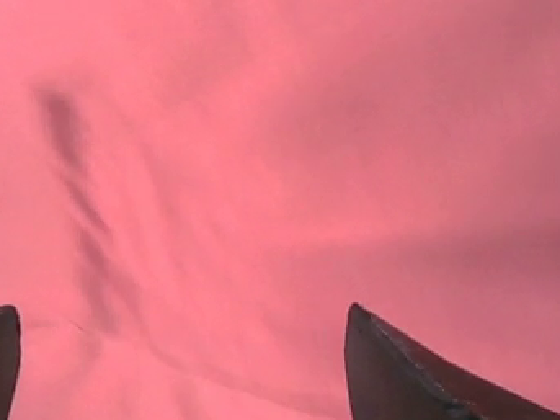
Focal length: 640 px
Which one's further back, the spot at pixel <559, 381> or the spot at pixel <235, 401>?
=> spot at pixel <235, 401>
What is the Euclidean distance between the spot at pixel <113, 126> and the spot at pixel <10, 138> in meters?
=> 0.052
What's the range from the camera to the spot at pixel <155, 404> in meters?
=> 0.258
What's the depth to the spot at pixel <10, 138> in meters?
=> 0.262
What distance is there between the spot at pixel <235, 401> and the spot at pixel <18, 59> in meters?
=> 0.163
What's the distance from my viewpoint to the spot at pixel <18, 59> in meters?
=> 0.255
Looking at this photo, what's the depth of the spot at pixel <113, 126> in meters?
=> 0.246
